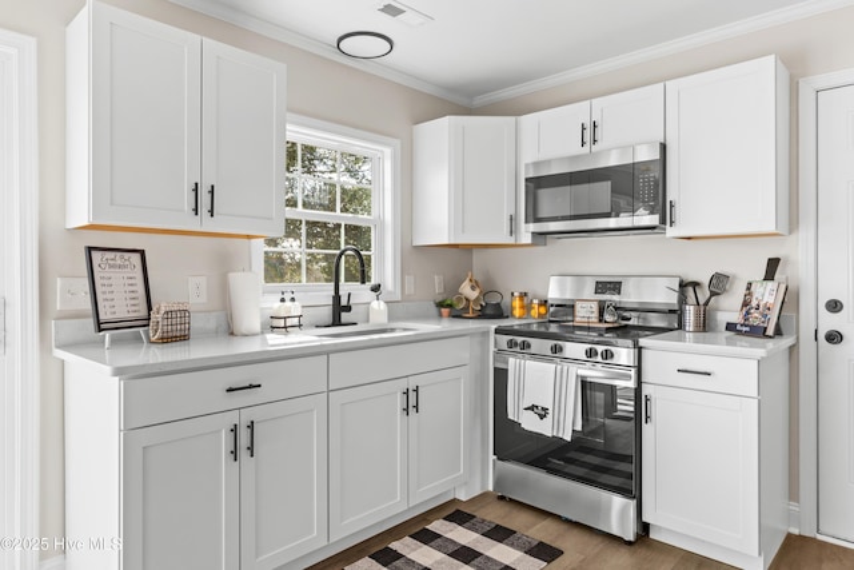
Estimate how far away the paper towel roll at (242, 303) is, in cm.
255.7
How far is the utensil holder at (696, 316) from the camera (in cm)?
280.5
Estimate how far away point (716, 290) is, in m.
2.83
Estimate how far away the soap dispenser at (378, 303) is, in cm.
324.6
